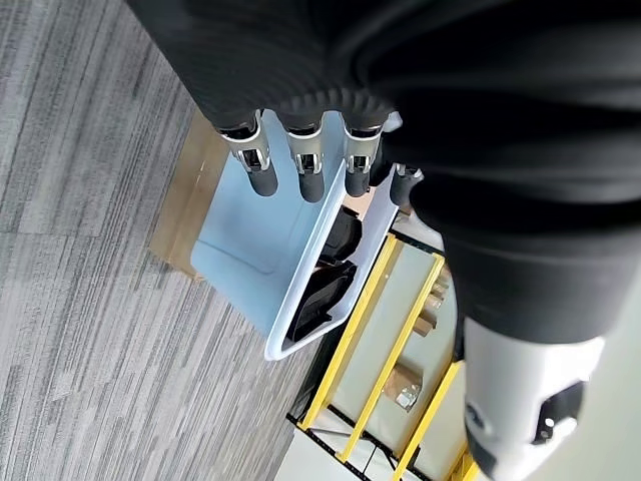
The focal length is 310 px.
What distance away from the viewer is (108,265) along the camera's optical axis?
0.61 meters

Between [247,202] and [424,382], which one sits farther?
[424,382]

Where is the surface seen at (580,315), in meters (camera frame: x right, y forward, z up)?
(0.044, 0.054, -0.010)

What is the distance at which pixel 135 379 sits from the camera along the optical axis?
2.660ft

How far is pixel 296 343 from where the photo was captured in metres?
0.53

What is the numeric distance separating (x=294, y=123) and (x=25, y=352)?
72.6 cm

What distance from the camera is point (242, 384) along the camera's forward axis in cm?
130.7

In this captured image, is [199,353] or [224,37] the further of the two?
[199,353]

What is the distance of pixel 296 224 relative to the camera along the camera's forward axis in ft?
1.53

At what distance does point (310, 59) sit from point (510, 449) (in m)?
0.10

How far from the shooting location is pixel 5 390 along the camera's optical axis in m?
0.56

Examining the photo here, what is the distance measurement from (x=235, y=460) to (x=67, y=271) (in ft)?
4.83

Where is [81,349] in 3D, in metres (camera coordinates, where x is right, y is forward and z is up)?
(-0.508, 0.650, -0.187)

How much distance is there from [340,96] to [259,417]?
1.79 metres

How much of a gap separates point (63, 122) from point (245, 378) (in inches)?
43.09

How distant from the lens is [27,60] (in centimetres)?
39.5

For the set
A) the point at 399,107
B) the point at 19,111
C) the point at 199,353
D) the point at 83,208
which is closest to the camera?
the point at 399,107

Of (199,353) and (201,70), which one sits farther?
(199,353)

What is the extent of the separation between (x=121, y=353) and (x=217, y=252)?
0.41 metres

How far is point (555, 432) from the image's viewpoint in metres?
0.07

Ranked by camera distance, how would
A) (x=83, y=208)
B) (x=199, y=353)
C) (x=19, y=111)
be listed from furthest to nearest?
(x=199, y=353), (x=83, y=208), (x=19, y=111)

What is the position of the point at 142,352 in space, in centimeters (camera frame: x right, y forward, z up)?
(-46.3, 79.1, -23.5)

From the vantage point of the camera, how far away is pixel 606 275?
5.0 cm
